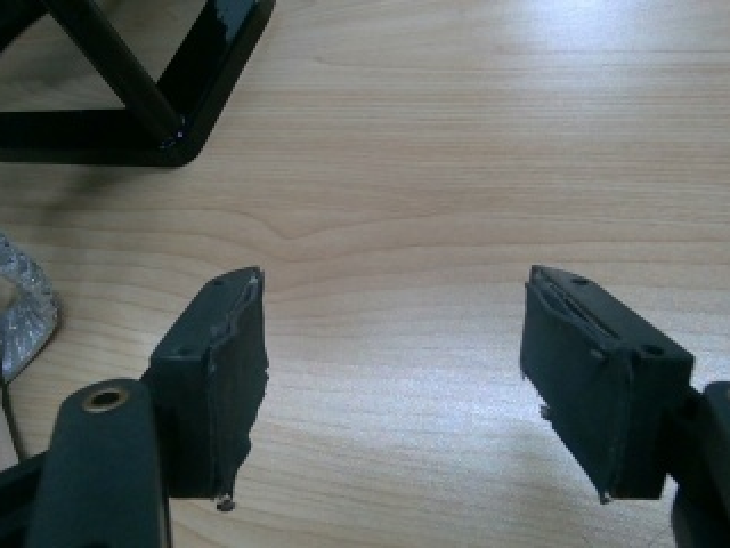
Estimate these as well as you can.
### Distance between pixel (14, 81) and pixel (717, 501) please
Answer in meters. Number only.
0.422

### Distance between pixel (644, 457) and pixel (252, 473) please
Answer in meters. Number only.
0.125

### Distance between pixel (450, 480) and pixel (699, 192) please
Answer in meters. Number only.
0.128

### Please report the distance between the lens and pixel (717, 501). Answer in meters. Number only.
0.063

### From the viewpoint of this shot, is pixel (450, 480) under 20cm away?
yep

